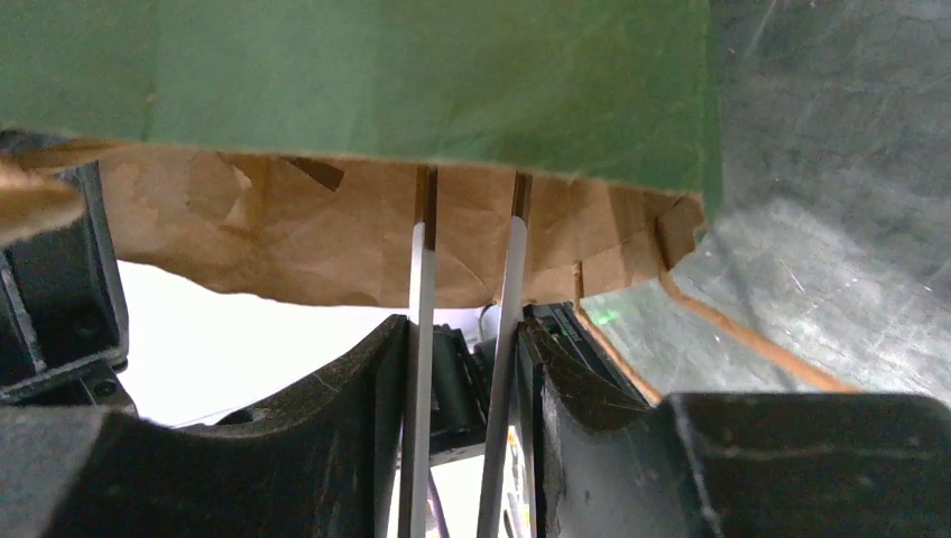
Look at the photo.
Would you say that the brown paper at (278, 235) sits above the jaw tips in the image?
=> yes
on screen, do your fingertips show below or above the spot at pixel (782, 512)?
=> above
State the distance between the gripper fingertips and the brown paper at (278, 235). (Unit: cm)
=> approximately 12.2 centimeters
